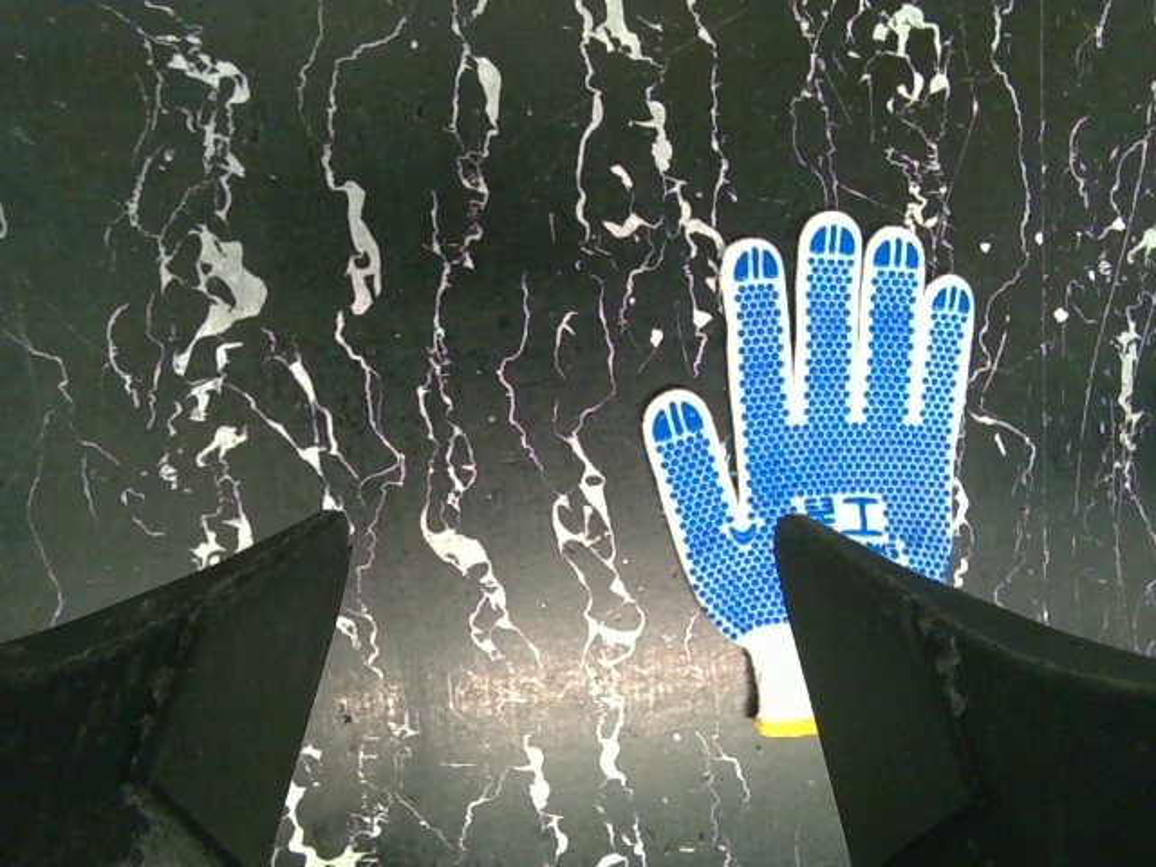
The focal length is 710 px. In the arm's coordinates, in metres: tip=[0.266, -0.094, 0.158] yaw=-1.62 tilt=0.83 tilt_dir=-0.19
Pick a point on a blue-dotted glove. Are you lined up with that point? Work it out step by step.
Blue-dotted glove: at (849, 414)
Where the gripper would land, going straight down: (511, 467)
Error right in the image ~ 0.147 m
Error up in the image ~ 0.022 m
Image right, in the arm's axes = (cos(yaw), sin(yaw)) = (cos(-1.62), sin(-1.62)) = (-0.049, -0.999)
Image up, in the arm's axes = (-sin(yaw), cos(yaw)) = (0.999, -0.049)
Move = error right * image right + error up * image up = 0.147 * (-0.049, -0.999) + 0.022 * (0.999, -0.049) = (0.015, -0.148) m
New position = tip + move = (0.266, -0.094) + (0.015, -0.148) = (0.281, -0.242) m
Length of the move = sqrt(0.015**2 + (-0.148)**2) = 0.149 m
Lined up (within 0.02 m)? 0.149 >= 0.02, so no
